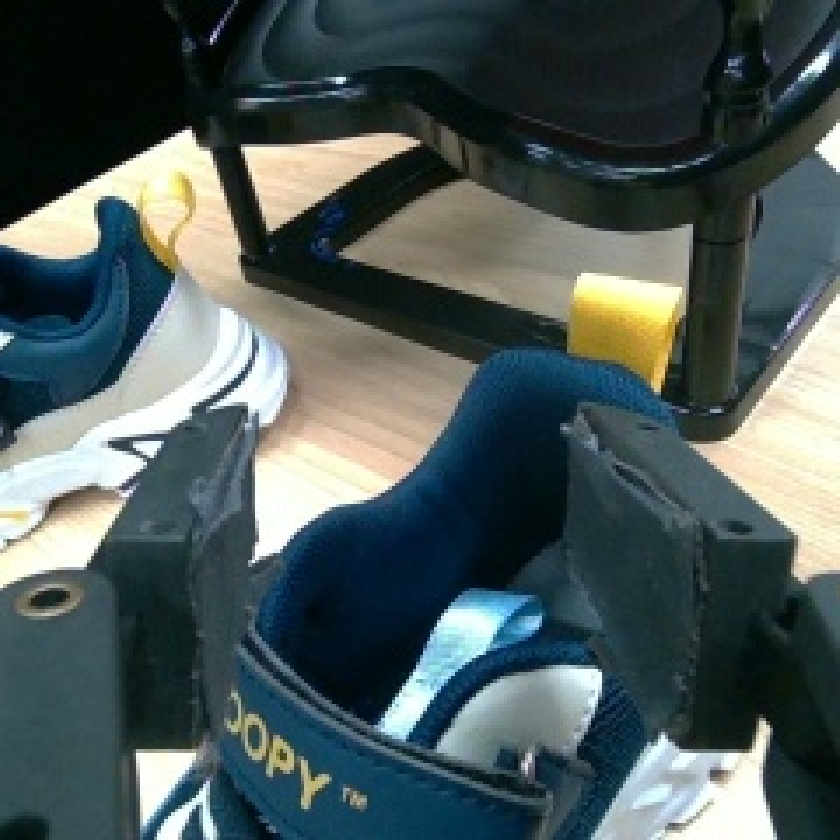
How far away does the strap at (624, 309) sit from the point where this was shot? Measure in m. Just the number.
0.149
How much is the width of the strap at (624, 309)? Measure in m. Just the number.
0.020
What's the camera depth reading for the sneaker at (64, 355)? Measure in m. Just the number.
0.265
